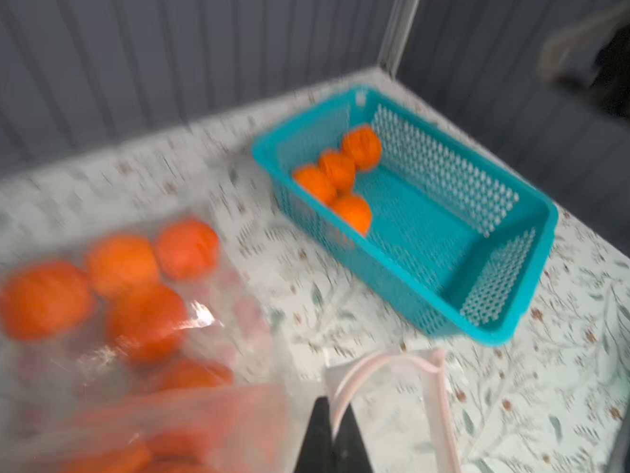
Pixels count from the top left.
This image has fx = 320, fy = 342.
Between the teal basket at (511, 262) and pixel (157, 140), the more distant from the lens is pixel (157, 140).
